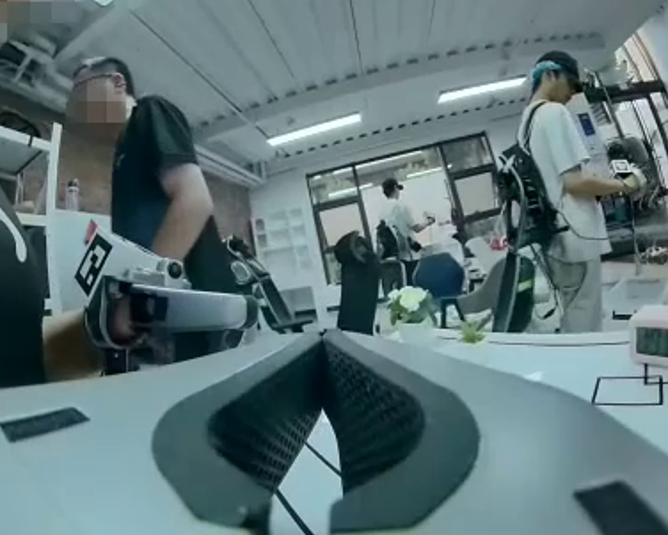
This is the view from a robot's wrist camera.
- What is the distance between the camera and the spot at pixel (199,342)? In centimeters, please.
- 21.2 cm.
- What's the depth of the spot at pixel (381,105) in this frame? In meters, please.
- About 3.318 m.
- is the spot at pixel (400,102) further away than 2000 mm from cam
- yes
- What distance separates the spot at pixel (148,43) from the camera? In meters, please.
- 1.389 m, roughly.
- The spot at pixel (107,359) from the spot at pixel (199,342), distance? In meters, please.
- 0.088 m
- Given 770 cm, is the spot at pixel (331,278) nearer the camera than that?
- yes
